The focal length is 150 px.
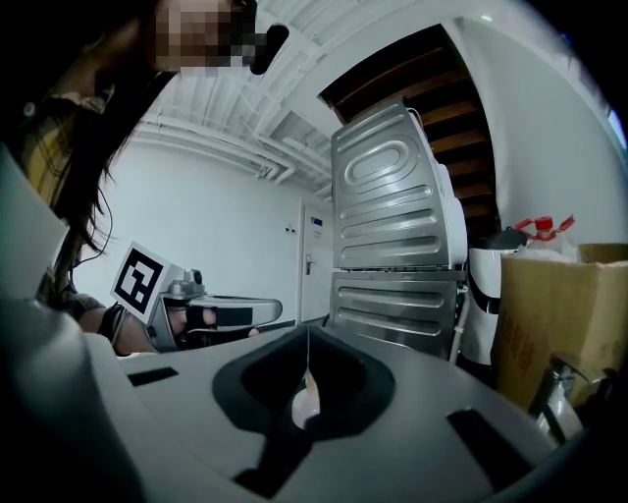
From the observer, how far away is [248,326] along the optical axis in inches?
5.92

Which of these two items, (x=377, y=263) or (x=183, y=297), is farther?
(x=377, y=263)

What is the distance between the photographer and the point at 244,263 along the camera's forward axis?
1735 millimetres

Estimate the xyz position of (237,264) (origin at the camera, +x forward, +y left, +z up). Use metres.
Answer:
(1.679, 0.888, -0.137)

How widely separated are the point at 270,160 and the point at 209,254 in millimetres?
1392

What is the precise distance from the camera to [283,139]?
1.520 m

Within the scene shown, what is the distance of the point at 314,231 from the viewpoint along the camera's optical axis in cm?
249.6

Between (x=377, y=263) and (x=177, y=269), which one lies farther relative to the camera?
(x=377, y=263)

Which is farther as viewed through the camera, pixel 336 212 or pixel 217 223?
pixel 217 223

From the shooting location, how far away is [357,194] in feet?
2.021

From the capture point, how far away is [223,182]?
5.258 ft

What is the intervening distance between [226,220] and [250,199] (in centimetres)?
44.0

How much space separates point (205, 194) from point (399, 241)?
1963mm

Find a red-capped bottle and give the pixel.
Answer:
(542, 229)

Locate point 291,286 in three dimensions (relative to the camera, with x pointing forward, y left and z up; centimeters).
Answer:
(213.5, 28.9, -48.4)

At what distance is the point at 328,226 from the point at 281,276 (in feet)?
4.273

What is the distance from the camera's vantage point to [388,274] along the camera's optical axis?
49.1 cm

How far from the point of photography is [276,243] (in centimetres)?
203.4
